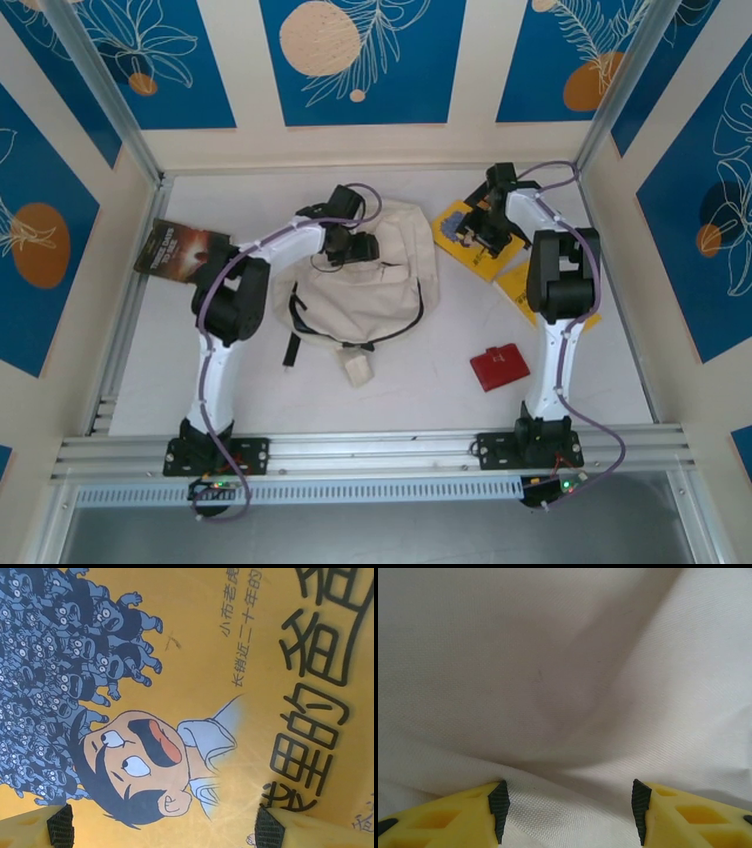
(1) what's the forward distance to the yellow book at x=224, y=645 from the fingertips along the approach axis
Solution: 0.8 centimetres
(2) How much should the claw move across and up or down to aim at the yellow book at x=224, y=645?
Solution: Right 1.5 centimetres, then up 5.4 centimetres
